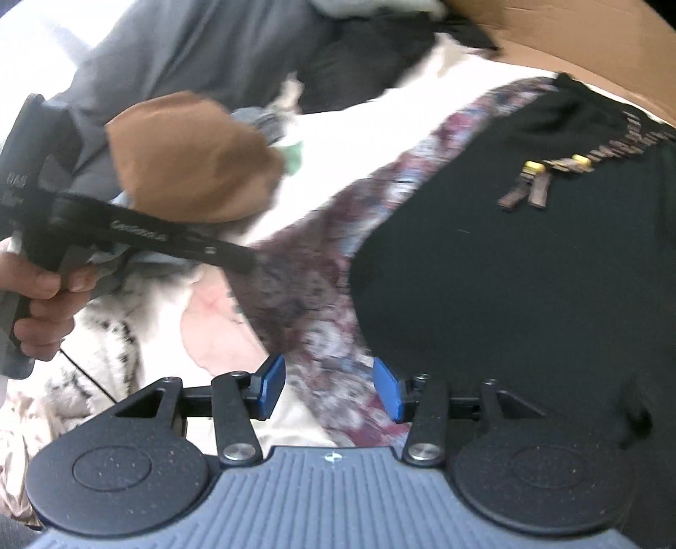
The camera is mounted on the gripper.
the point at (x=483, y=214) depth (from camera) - 25 centimeters
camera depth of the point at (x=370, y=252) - 30 centimeters
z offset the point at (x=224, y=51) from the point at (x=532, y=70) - 13 centimeters
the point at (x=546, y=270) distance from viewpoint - 21 centimeters
